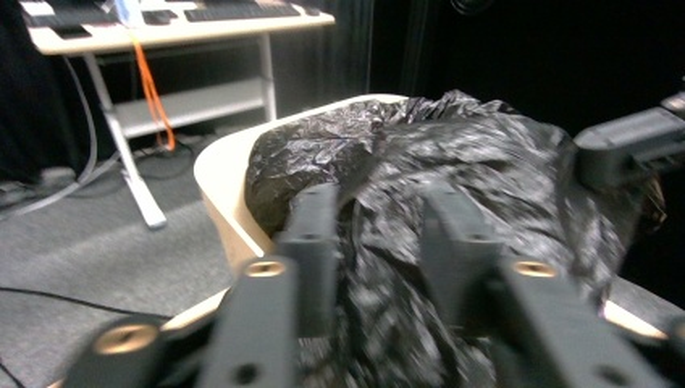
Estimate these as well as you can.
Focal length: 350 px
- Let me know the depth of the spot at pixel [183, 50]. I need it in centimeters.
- Close to 155.5 cm.
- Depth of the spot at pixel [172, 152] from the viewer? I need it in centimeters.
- I'd say 191.6 cm.
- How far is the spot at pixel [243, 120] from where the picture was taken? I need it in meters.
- 2.165 m.
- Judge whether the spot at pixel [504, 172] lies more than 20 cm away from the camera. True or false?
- false
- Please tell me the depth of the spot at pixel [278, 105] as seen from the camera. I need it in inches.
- Estimated at 86.3 in.
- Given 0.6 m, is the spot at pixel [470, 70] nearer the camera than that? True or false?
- false
